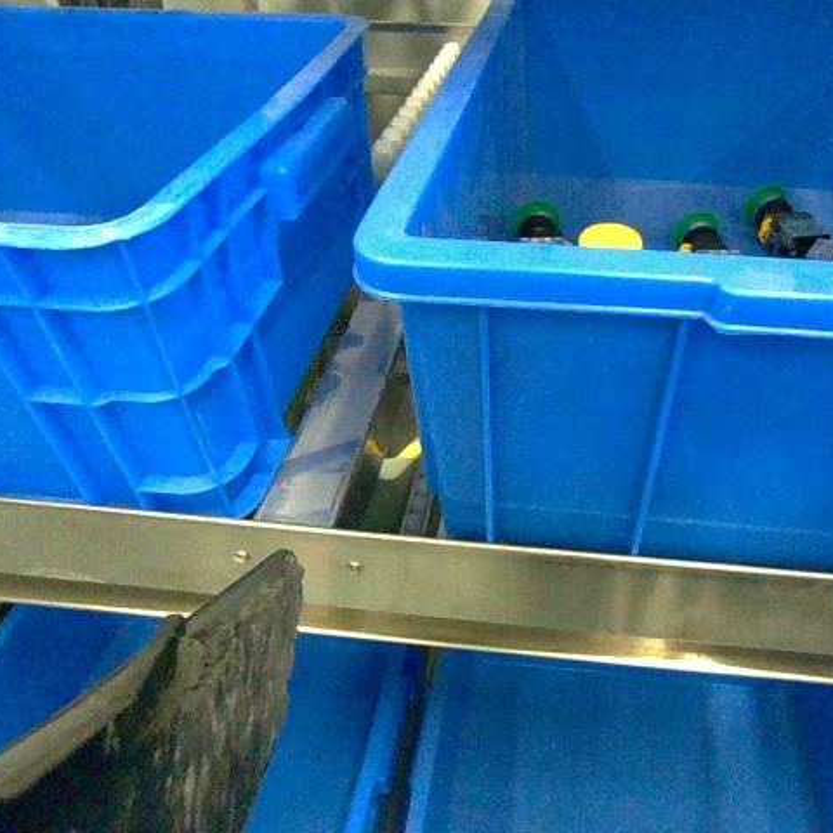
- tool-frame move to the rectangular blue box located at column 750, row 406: Right by 7.2 cm, down by 4.5 cm, forward by 13.3 cm
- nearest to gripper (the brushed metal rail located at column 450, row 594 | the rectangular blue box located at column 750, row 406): The rectangular blue box
